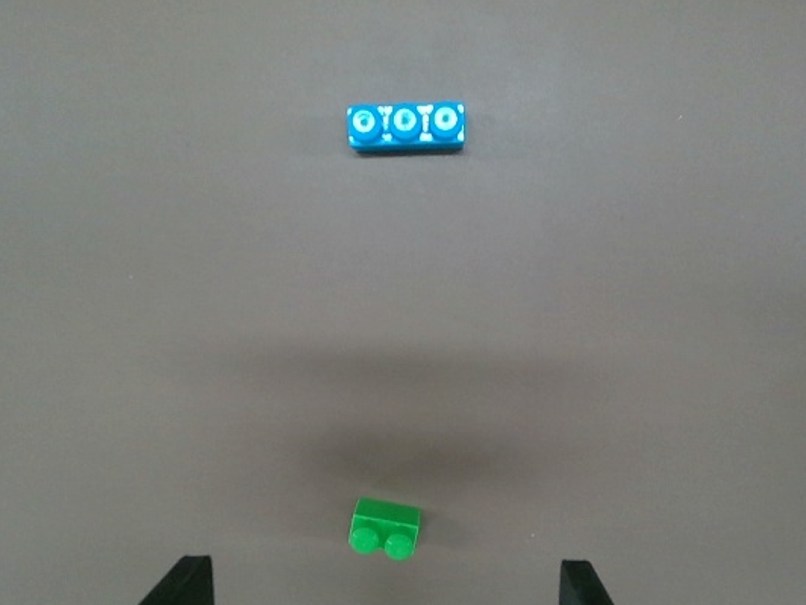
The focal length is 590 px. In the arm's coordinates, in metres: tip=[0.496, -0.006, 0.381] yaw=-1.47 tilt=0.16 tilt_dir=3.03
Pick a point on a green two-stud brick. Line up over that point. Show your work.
Green two-stud brick: at (388, 528)
Spot straight below the gripper: (427, 315)
Offset right in the image ≈ -0.040 m
Offset up in the image ≈ -0.194 m
Image right, in the arm's axes = (cos(yaw), sin(yaw)) = (cos(-1.47), sin(-1.47)) = (0.101, -0.995)
Image up, in the arm's axes = (-sin(yaw), cos(yaw)) = (0.995, 0.101)
Move = offset right × image right + offset up × image up = -0.040 × (0.101, -0.995) + (-0.194) × (0.995, 0.101) = (-0.197, 0.020) m
Target = tip + move = (0.496, -0.006) + (-0.197, 0.020) = (0.299, 0.014) m
Distance to move = √((-0.197)² + 0.020²) = 0.198 m
Lined up before moving (within 0.02 m)? 0.198 ≥ 0.02, so no
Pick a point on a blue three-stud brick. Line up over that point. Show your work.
Blue three-stud brick: at (406, 126)
Spot straight below the gripper: (427, 315)
Offset right in the image ≈ -0.011 m
Offset up in the image ≈ 0.159 m
Image right, in the arm's axes = (cos(yaw), sin(yaw)) = (cos(-1.47), sin(-1.47)) = (0.101, -0.995)
Image up, in the arm's axes = (-sin(yaw), cos(yaw)) = (0.995, 0.101)
Move = offset right × image right + offset up × image up = -0.011 × (0.101, -0.995) + 0.159 × (0.995, 0.101) = (0.157, 0.027) m
Target = tip + move = (0.496, -0.006) + (0.157, 0.027) = (0.653, 0.021) m
Distance to move = √(0.157² + 0.027²) = 0.159 m
Lined up before moving (within 0.02 m)? 0.159 ≥ 0.02, so no
